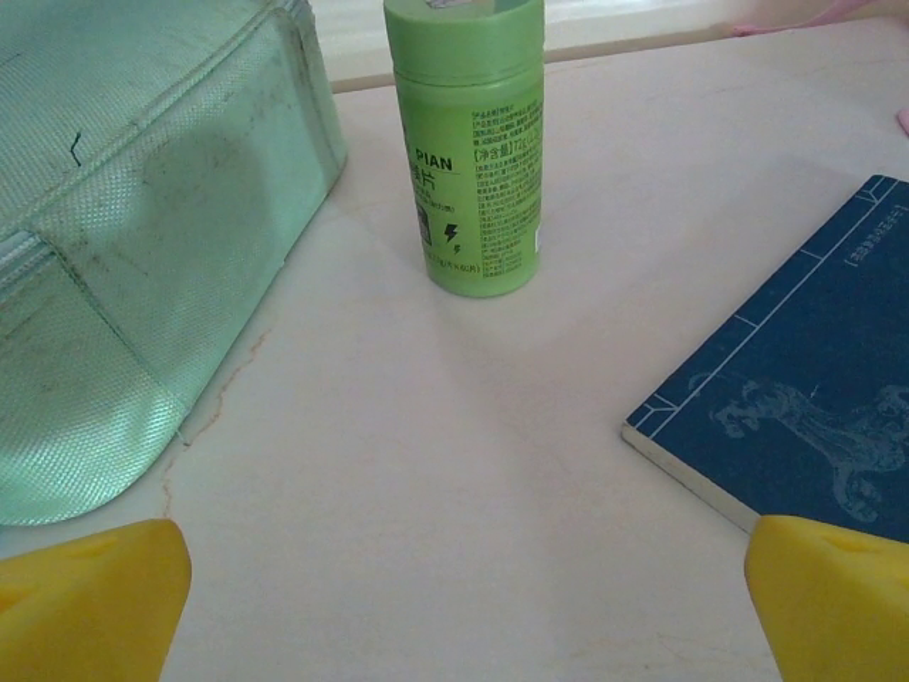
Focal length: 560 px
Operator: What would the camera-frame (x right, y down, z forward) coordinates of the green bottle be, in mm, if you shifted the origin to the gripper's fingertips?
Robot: (6, -95, 91)
